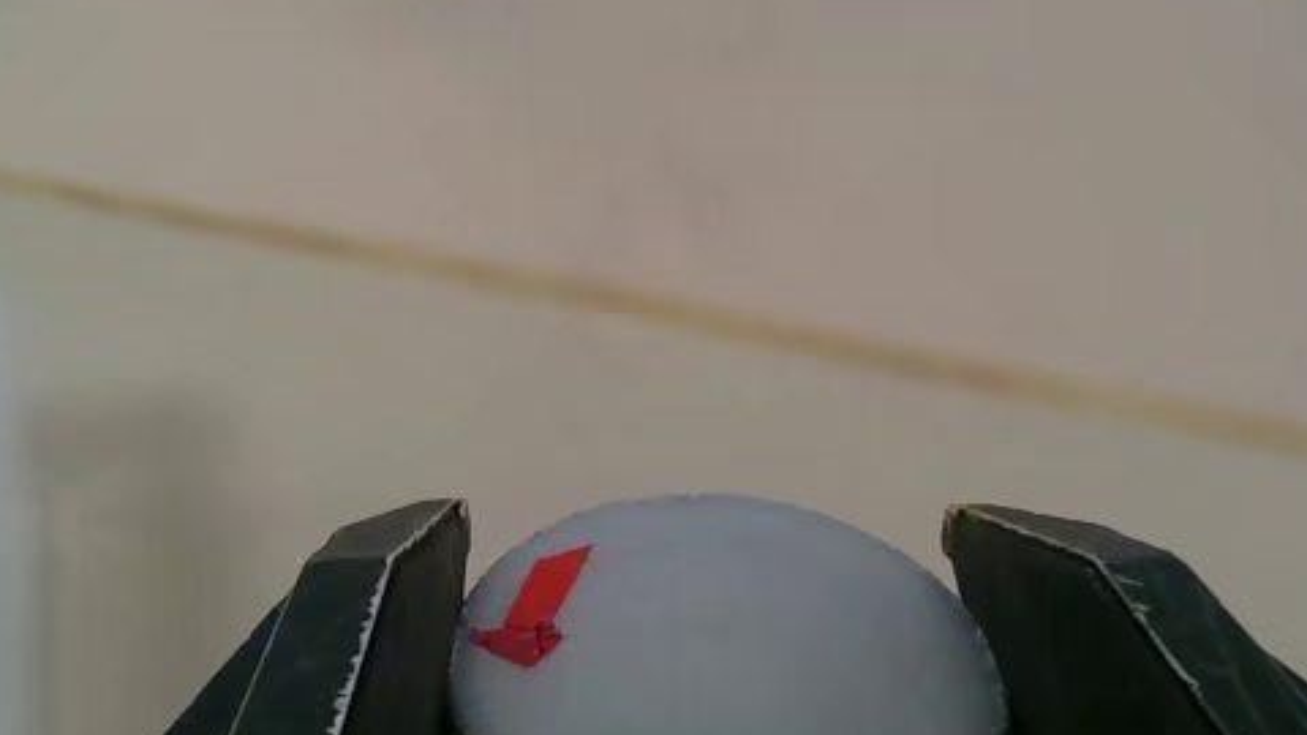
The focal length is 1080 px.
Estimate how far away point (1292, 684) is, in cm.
6.5
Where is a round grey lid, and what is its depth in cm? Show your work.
Location: (722, 720)
Opposite edges: (453, 725), (1006, 725)
Apparent span = 1006 - 453 = 553 px
Actual span: about 4.3 cm
Distance from the camera = focal length * actual span / apparent span = 1080 * 4.3 / 553 = 8.4 cm
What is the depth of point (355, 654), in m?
0.068
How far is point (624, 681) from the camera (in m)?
0.084
